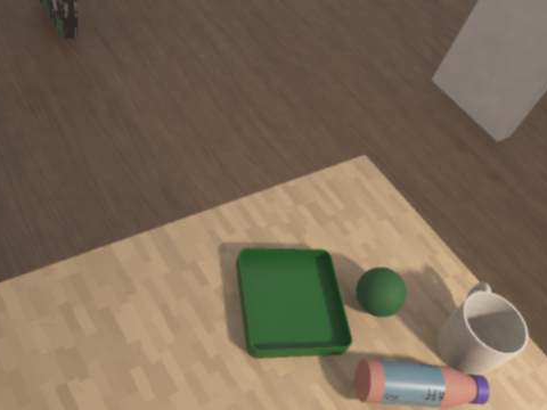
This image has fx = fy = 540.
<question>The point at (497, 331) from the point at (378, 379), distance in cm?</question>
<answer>18.0 cm</answer>
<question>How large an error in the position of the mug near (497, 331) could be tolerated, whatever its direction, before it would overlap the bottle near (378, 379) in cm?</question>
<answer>0.5 cm</answer>
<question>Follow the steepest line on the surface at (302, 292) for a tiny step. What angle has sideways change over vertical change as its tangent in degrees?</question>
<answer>90°</answer>
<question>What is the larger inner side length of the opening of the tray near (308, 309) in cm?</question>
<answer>12.2 cm</answer>
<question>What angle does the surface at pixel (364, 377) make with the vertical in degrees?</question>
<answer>0°</answer>
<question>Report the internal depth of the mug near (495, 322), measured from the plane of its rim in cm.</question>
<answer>6.5 cm</answer>
